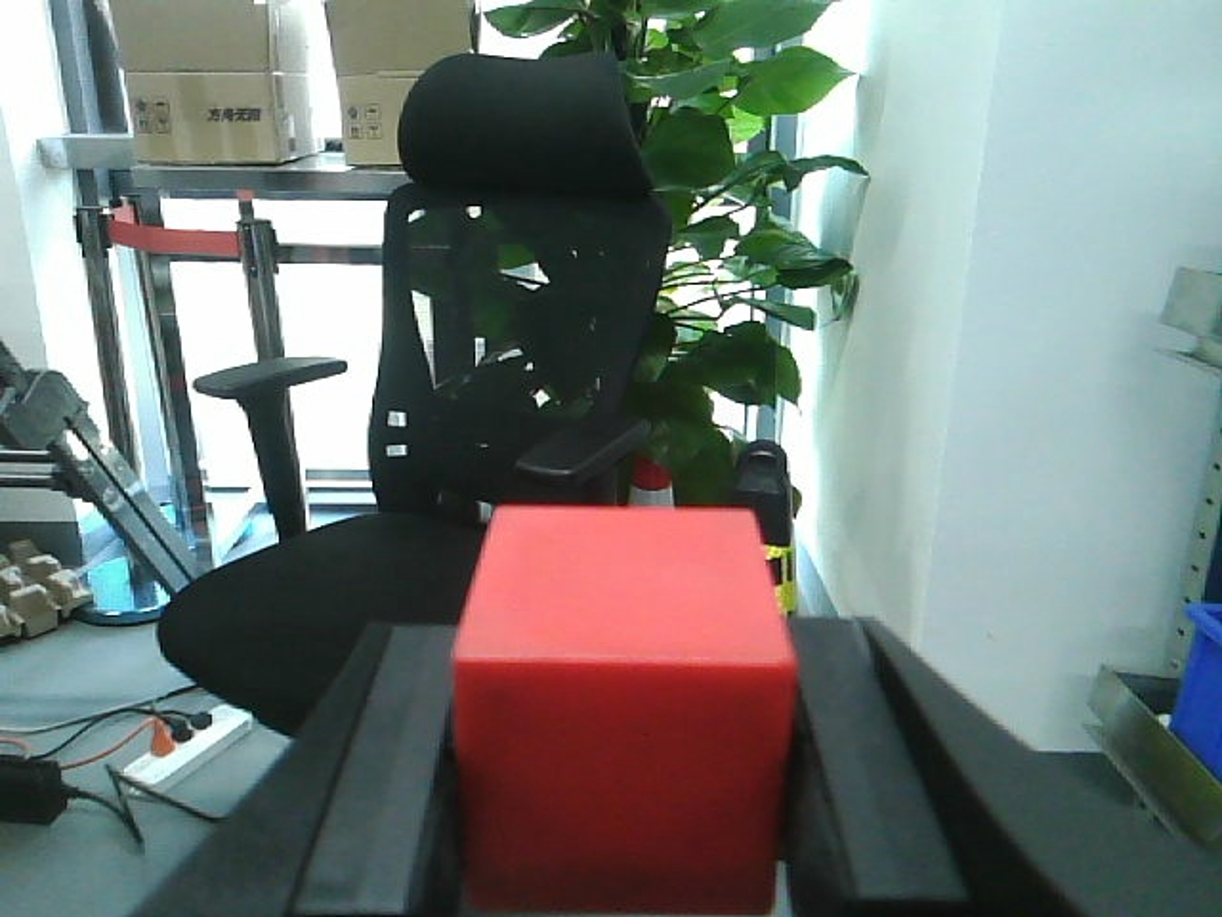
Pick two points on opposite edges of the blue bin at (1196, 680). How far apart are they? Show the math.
True size ≈ 17.8 cm
Opposite edges: (1196, 604), (1196, 755)
Size in pixels = 755 - 604 = 151 px
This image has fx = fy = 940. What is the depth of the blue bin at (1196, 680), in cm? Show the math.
Depth = focal length × true size / size in pixels = 940 × 17.8 / 151 = 110.8 cm
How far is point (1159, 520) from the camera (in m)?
1.284
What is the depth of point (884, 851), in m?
0.089
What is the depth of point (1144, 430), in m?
1.255
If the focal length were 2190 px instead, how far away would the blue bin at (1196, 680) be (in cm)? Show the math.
Depth = focal length × true size / size in pixels = 2190 × 17.8 / 151 = 258.2 cm
